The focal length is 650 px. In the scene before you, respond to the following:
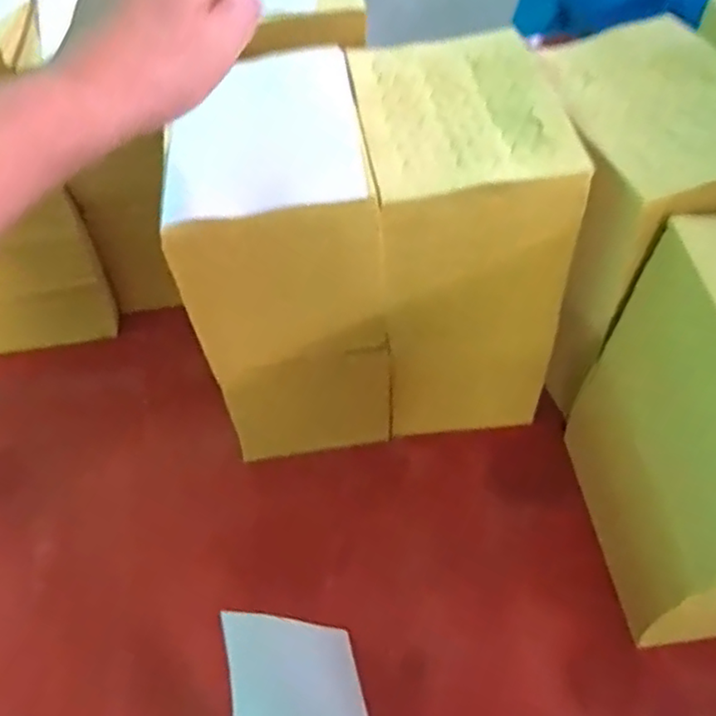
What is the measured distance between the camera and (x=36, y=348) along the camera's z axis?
57.1 cm

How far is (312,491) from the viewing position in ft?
1.625

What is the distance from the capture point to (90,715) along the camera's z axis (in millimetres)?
419

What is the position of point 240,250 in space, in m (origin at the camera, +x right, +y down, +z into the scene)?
(-0.065, -0.059, 0.356)

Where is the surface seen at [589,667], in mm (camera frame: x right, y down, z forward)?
(151, 202, 422)

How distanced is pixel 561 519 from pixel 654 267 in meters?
0.205

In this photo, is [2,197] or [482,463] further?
[482,463]

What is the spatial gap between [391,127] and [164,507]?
1.075ft

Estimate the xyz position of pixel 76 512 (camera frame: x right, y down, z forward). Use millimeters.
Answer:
(-217, 119, 497)

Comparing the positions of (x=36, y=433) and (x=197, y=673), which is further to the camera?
(x=36, y=433)

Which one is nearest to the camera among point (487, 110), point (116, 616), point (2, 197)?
point (2, 197)

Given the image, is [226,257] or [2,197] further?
[226,257]

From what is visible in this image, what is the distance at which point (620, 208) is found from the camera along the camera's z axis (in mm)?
371

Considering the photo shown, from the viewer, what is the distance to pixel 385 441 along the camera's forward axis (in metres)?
0.520

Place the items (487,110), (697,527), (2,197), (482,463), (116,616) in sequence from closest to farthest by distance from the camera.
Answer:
(2,197) → (697,527) → (487,110) → (116,616) → (482,463)

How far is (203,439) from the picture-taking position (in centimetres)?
53.1

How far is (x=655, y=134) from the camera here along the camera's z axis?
388mm

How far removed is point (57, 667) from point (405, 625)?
0.237 meters

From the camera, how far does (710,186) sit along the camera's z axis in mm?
357

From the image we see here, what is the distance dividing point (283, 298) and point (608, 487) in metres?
0.260

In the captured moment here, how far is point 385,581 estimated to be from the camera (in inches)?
17.82

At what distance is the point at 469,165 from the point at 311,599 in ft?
1.003

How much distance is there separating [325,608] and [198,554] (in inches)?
4.15
